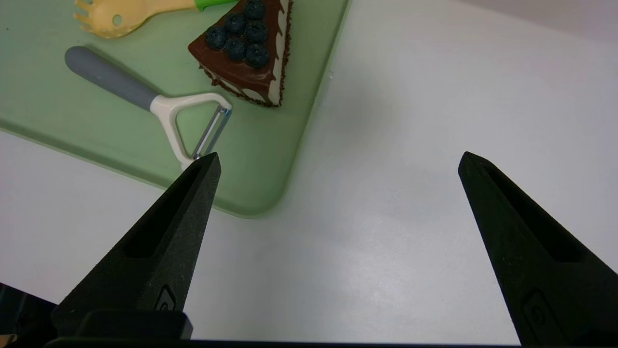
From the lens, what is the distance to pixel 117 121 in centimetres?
27.8

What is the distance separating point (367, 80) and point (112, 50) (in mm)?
227

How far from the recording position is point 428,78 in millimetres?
259

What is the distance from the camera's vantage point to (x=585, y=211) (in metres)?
0.253

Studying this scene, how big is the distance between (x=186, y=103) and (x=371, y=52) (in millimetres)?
161

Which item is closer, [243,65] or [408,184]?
[243,65]

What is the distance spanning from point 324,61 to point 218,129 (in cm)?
10.8

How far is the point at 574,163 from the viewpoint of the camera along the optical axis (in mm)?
253

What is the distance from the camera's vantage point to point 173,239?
78 millimetres

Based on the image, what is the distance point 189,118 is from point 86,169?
109 millimetres

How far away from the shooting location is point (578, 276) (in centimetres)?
6.8

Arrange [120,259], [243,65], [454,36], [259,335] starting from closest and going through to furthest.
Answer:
[120,259], [243,65], [454,36], [259,335]

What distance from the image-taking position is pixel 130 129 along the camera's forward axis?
0.910ft

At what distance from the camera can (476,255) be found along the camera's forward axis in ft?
0.856

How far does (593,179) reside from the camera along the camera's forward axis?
0.252 m

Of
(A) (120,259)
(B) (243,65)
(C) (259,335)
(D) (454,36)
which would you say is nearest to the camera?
(A) (120,259)

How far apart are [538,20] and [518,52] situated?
30 millimetres

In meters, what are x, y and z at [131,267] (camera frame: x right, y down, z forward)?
(-0.040, 0.020, 0.069)

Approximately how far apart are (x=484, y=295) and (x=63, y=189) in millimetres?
385

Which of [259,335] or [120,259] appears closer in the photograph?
[120,259]

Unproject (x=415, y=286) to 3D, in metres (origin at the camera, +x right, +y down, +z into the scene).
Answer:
(0.088, 0.094, 0.265)

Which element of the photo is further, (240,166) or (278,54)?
(240,166)

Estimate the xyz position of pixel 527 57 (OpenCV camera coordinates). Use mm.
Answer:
(176, -97, 253)
